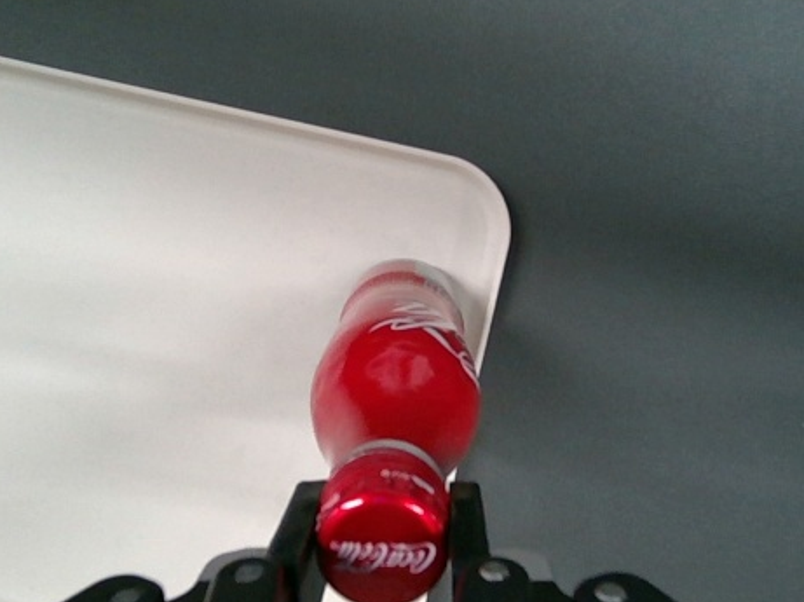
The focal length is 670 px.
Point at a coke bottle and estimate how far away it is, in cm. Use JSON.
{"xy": [396, 384], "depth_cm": 17.5}
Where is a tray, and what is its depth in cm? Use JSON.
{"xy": [105, 271], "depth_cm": 32.0}
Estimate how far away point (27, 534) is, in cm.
32.7
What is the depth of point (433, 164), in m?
0.314
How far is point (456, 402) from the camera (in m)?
0.181
